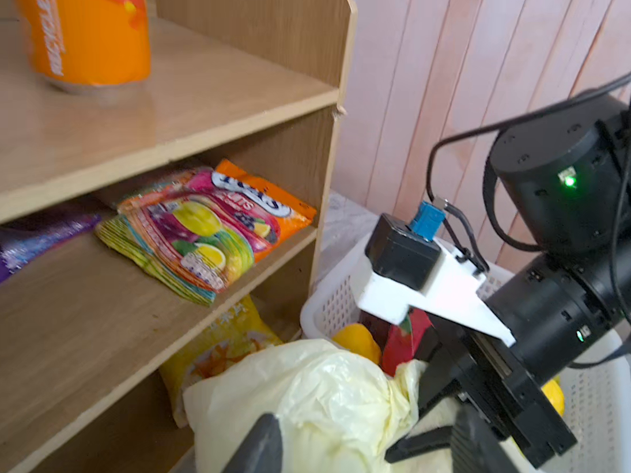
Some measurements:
What's the camera's distance to point <17, 407>?
(a) 64 millimetres
(b) 131 millimetres
(c) 268 millimetres
c
Calculate the distance from point <17, 407> to point <237, 50>.
(a) 319 millimetres
(b) 85 millimetres
(c) 165 millimetres
(d) 617 millimetres
a
Need to know the nearer one: point <336, 279> or point <237, 50>.
(a) point <237, 50>
(b) point <336, 279>
a
Compute the norm of the vector from point <78, 292> to point <336, 279>.
(a) 82 millimetres
(b) 146 millimetres
(c) 259 millimetres
c
Pick the farther one: point <220, 55> or point <409, 3>.
(a) point <220, 55>
(b) point <409, 3>
b
What distance is point <78, 292> from the camera at?
(a) 697 millimetres
(b) 340 millimetres
b
How far into the scene is point <242, 268>, counting from the camera?
(a) 250 millimetres
(b) 361 millimetres
(c) 521 millimetres
(d) 754 millimetres
b
How far do you reckon point <242, 268> is from point <409, 3>?
(a) 582 millimetres
(b) 2692 millimetres
(c) 1251 millimetres
(d) 270 millimetres
a
